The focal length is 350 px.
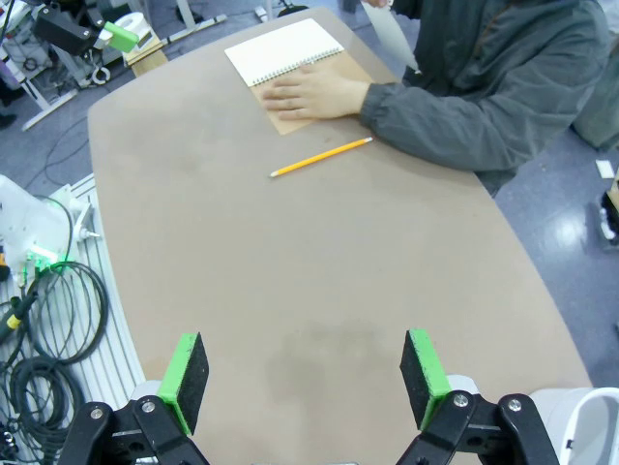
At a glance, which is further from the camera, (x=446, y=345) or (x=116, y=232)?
(x=116, y=232)

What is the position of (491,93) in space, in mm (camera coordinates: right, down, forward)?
(298, -241, 487)

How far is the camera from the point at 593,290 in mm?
1289

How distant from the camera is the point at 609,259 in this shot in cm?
132.9

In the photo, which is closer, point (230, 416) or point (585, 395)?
point (585, 395)

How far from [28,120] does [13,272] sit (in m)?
2.109

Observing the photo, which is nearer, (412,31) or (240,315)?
(240,315)

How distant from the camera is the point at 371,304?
466 mm

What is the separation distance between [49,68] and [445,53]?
3.031 meters

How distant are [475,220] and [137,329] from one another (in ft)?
1.762

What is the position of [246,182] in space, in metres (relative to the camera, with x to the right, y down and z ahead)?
(-0.101, -0.092, 0.541)

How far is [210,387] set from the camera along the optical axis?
437mm

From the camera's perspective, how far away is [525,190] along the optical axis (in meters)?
1.481

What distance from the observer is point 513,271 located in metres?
0.469

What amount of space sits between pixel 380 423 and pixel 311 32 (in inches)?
28.95

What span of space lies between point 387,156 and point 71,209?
0.700 meters

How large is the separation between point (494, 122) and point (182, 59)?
2.073 feet

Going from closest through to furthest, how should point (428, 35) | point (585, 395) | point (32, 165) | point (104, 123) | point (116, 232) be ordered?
point (585, 395) < point (116, 232) < point (428, 35) < point (104, 123) < point (32, 165)

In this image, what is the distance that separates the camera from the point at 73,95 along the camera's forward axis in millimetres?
1873

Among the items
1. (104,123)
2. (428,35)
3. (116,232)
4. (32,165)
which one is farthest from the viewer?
(32,165)

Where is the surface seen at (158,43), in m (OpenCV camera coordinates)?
(-0.824, -1.071, 1.569)

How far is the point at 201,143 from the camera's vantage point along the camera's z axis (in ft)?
1.881

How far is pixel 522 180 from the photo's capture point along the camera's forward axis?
1497 mm
